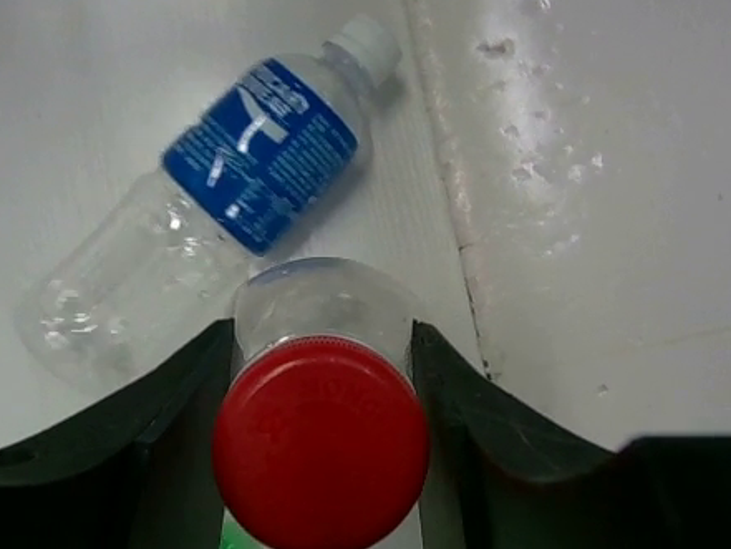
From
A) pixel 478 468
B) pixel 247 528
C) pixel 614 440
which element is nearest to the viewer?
pixel 478 468

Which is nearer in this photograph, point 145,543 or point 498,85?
point 145,543

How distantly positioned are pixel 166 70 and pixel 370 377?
0.913 feet

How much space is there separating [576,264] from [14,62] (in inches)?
12.06

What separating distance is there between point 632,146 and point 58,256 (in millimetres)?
296

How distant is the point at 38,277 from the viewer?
325 millimetres

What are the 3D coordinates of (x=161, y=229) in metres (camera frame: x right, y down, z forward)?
(-0.103, -0.023, 0.326)

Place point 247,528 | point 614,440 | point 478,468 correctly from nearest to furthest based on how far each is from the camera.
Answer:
point 478,468 < point 247,528 < point 614,440

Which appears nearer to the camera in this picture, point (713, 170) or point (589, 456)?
point (589, 456)

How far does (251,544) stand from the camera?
12.67 inches

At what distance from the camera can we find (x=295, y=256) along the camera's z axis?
32.7cm

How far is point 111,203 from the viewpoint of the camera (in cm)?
32.7

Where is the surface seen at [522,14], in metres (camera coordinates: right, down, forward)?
(0.081, -0.134, 0.331)

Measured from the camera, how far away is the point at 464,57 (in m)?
0.33

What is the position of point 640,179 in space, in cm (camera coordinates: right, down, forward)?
(13.9, -4.8, 32.9)

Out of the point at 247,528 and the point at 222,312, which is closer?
the point at 247,528

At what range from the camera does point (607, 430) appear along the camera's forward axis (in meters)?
0.32

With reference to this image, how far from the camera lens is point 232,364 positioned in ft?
0.45

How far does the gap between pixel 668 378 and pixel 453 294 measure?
4.49 inches

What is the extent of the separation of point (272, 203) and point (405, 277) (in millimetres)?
84

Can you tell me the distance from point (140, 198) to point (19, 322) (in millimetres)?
88

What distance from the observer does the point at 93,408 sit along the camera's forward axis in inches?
3.63

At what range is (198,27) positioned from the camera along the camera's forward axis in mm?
330
